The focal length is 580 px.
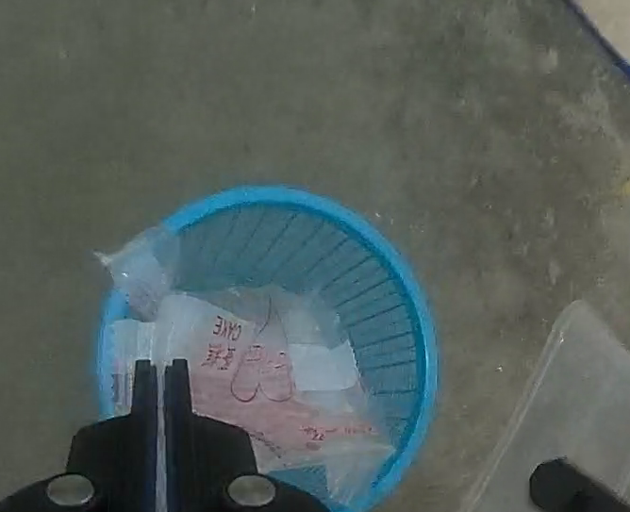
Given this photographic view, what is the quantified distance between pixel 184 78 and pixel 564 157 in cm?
62.4

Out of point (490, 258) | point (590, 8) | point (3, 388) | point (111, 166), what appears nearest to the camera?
point (3, 388)

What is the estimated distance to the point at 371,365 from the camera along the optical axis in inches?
19.30

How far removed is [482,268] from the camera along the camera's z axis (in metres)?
0.76

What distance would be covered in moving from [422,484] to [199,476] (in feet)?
2.06

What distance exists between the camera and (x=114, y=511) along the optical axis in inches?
2.95

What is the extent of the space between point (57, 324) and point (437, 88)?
0.61 metres

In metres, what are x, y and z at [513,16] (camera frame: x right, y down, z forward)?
(0.387, -0.423, 0.961)

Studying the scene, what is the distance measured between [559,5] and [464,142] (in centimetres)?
51.7

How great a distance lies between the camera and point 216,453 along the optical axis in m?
0.09

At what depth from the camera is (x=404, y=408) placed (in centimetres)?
44.0

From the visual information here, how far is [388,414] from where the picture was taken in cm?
45.2

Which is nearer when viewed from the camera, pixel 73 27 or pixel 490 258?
pixel 73 27

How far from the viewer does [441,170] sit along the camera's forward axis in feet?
2.55

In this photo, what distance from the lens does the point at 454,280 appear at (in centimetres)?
73.6

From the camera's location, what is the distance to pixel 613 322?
84.7cm

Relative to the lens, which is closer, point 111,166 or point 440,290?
point 111,166

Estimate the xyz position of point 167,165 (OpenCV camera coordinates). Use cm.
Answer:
(-16.4, -10.2, 62.9)

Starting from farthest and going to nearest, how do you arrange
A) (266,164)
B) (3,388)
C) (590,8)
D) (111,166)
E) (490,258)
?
(590,8), (490,258), (266,164), (111,166), (3,388)

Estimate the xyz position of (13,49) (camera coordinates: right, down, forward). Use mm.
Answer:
(-350, -252, 594)

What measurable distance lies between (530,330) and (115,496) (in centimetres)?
77.1

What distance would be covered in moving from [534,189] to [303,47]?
40.5 centimetres

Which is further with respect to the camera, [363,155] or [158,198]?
[363,155]
